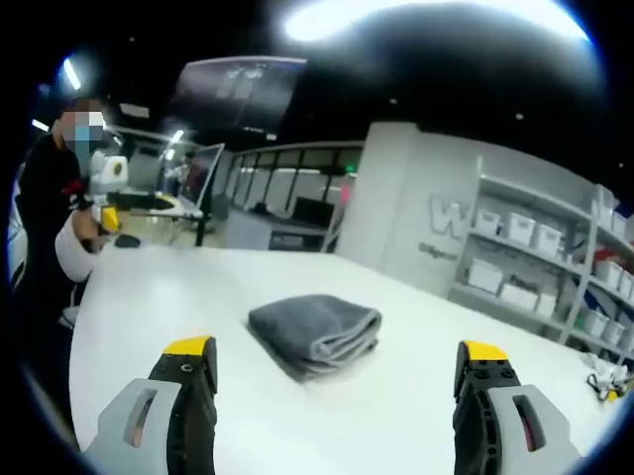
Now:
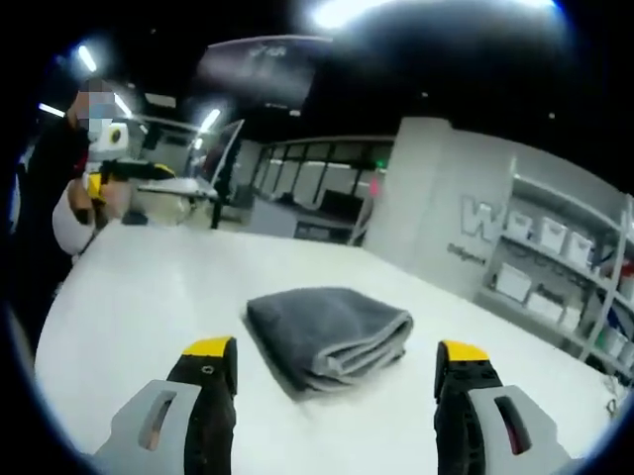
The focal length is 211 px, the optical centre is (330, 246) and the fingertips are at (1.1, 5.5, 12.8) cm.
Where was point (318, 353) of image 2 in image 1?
[311, 344]
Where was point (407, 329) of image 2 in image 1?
[377, 323]
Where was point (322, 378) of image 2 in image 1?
[316, 363]
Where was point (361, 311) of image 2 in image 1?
[339, 311]
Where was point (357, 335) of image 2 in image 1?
[338, 330]
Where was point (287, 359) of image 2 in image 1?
[288, 351]
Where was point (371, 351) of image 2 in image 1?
[351, 341]
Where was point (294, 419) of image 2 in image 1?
[299, 397]
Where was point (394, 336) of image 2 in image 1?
[368, 329]
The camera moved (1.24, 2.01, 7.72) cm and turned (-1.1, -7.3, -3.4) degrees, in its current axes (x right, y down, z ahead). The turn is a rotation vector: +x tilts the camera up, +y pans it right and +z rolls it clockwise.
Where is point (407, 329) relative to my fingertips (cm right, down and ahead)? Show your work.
Match in image 1: (377, 323)
Lens distortion: small
Corrected for the turn = (377, 323) rotated by (1.1, 7.3, 3.4) degrees = (401, 325)
Disparity in x = 401 - 407 = -6 px, too small to triangulate
Depth by eye: about 27.4 cm
Right of the camera: about 11.1 cm
Down from the camera: about 12.0 cm
From the fingertips = (right, down, depth) - fingertips = (11.1, 12.0, 27.4) - (1.1, 5.5, 12.8) = (10.0, 6.5, 14.6) cm
Between the fingers? no
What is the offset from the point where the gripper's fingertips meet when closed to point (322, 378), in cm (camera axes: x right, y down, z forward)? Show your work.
Match in image 1: (316, 363)
Lens distortion: too large to triangulate
Depth by eye: about 18.4 cm
Right of the camera: about -0.9 cm
Down from the camera: about 13.5 cm
From the fingertips = (right, down, depth) - fingertips = (-0.9, 13.5, 18.4) - (1.1, 5.5, 12.8) = (-2.0, 8.0, 5.6) cm
Between the fingers? no
